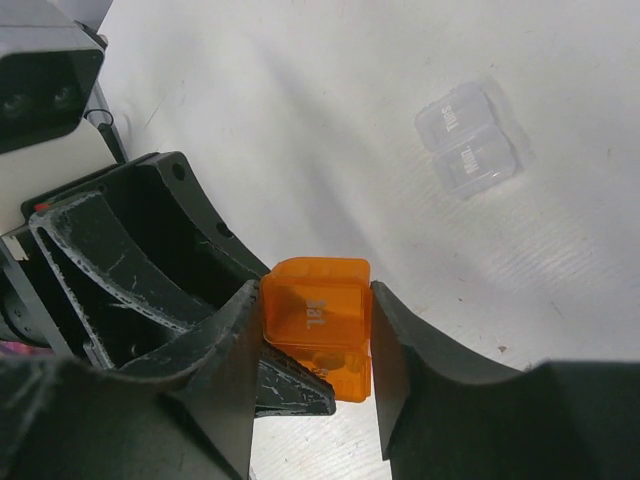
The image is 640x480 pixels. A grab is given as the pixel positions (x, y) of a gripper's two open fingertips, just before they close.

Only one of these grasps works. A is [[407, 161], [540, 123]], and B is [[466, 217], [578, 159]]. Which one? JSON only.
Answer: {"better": "A", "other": "slips"}

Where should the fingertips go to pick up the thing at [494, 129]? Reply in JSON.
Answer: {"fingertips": [[420, 169], [520, 116]]}

